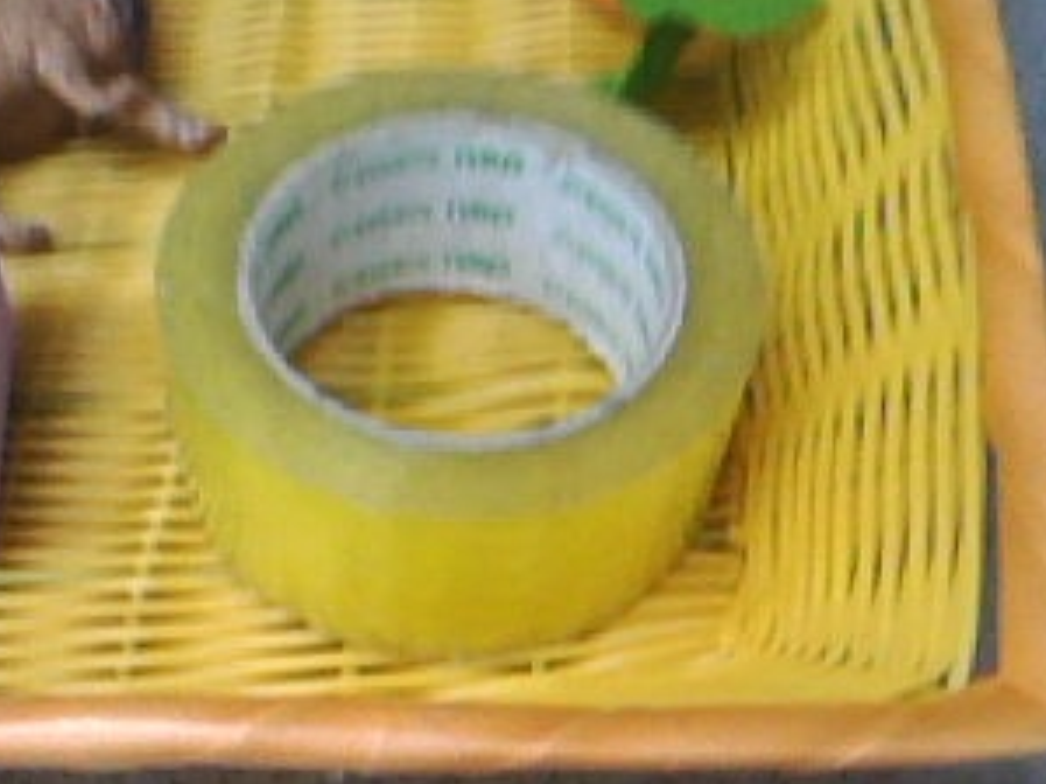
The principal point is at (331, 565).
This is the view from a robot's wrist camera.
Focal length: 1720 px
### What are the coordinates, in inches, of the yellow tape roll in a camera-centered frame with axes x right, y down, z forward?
(1.6, -2.9, 13.5)

